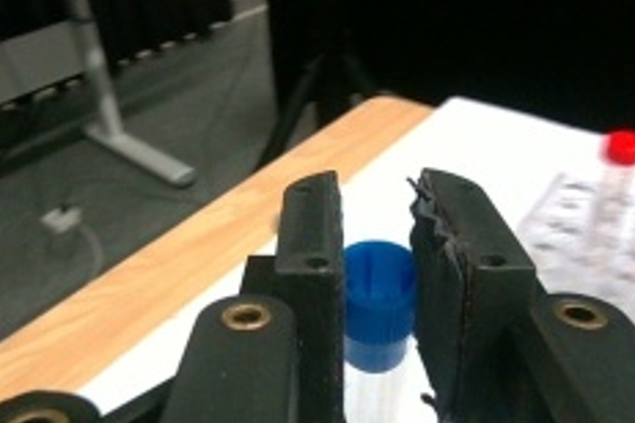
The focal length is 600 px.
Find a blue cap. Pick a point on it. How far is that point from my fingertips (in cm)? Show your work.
Where the fingertips would meet: at (372, 243), depth ≈ 11.4 cm
Blue cap: at (377, 298), depth ≈ 9.1 cm
Ahead = object depth - fingertip depth = 9.1 - 11.4 = -2.3 cm
Right of the fingertips ≈ -0.1 cm
Down from the fingertips ≈ 0.7 cm
Distance = sqrt(ahead^2 + right^2 + down^2) = sqrt((-2.3)^2 + (-0.1)^2 + 0.7^2) = 2.4 cm
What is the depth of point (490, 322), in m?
0.07
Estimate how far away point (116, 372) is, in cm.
36.4
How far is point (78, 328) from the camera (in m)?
0.42
